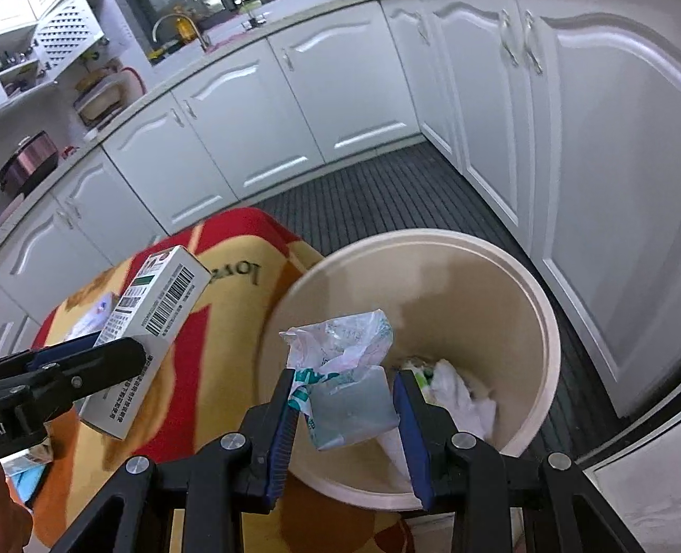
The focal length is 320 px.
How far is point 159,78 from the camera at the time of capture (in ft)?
4.702

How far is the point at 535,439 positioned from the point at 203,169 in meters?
1.575

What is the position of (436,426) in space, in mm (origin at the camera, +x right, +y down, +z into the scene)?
(27, 42, 83)

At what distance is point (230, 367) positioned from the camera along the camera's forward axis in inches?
8.63

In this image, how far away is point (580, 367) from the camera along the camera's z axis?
522mm

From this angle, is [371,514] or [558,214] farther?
[558,214]

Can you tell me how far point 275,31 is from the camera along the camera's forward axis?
989 mm

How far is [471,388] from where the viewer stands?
16.40 inches

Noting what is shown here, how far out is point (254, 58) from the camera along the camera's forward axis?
1059mm

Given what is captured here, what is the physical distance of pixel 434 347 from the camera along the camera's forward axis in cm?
43.4

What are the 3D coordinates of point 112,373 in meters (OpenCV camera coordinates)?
(-0.098, 0.040, 0.110)

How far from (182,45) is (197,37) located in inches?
4.29

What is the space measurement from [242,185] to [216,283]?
1314mm

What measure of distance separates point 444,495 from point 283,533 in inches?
7.50

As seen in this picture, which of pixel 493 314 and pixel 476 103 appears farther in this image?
pixel 476 103

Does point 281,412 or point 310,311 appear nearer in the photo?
point 281,412

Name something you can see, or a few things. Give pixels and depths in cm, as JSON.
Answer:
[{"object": "open bin", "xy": [543, 324], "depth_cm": 22.1}, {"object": "crumpled plastic wrapper", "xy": [343, 372], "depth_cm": 10.6}, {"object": "dark floor mat", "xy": [391, 193], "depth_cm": 120.5}]

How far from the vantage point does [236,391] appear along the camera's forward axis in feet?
0.688
